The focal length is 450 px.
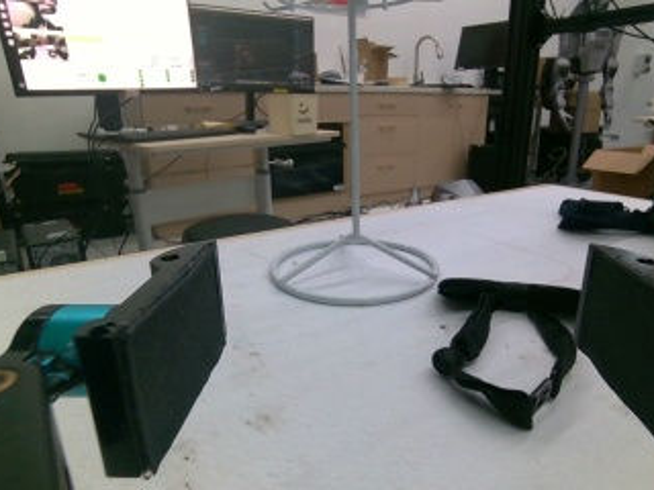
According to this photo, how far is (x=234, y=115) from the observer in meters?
2.526

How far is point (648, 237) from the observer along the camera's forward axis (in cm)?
43.0

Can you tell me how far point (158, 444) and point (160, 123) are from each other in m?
2.526

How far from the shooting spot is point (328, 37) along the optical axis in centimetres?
297.9

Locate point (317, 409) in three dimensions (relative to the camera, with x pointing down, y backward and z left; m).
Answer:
(0.076, -0.205, 0.004)

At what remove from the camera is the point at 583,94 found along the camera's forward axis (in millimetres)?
3165

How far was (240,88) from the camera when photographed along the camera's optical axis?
1888 mm

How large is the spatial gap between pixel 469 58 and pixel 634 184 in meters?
1.897

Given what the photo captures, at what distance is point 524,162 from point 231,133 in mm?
1049

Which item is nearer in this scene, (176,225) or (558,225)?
(558,225)

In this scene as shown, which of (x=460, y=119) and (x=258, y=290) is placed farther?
(x=460, y=119)

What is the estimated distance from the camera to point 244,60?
1.860m

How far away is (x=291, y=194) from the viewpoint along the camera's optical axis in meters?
2.886

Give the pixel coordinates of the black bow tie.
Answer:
(509, 327)

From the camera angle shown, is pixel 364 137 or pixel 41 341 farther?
pixel 364 137

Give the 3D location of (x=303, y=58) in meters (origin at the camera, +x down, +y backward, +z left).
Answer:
(-0.837, -1.989, 0.102)

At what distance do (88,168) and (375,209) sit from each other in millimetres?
1744

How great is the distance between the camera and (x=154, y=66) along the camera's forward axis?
5.310 feet
